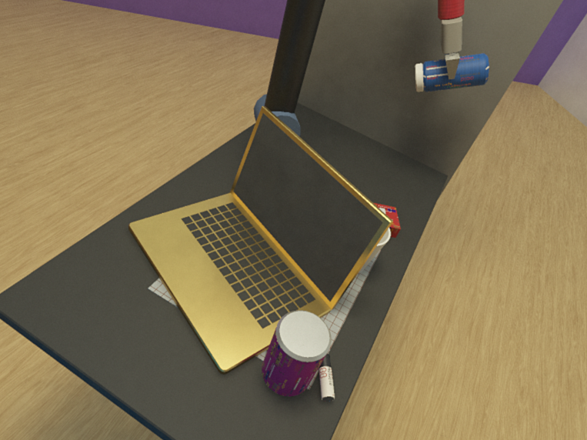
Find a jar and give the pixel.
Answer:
(463, 77)

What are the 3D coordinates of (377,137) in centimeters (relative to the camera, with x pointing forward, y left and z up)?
(115.5, -23.5, 23.1)

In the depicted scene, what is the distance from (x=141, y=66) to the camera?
2453mm

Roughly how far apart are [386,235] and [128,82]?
2.051 m

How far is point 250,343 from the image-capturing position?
0.609 meters

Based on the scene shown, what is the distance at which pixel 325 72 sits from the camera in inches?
44.33

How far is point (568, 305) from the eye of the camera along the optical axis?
1821 mm

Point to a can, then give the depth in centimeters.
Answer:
(295, 352), 50.6 centimeters

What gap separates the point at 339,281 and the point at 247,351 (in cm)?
18.2

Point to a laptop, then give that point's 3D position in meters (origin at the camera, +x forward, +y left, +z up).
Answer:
(262, 245), at (0.755, 0.056, -0.046)

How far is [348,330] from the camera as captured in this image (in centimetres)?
68.3

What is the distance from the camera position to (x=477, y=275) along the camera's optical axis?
1.823 m

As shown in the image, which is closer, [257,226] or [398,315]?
[257,226]

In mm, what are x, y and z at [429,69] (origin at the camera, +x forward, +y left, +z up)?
(842, -277, 306)

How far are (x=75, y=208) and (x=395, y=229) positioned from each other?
4.106 feet

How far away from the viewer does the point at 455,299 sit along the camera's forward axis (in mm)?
1684

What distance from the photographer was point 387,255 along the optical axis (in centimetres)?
83.5

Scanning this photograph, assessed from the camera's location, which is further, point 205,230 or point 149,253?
point 205,230

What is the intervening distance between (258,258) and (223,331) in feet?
0.522

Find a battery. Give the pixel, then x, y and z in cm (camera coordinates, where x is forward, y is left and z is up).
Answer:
(326, 380), at (58.9, -4.7, -22.9)

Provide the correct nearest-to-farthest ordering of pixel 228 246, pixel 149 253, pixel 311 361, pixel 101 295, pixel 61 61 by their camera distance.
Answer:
pixel 311 361 → pixel 101 295 → pixel 149 253 → pixel 228 246 → pixel 61 61
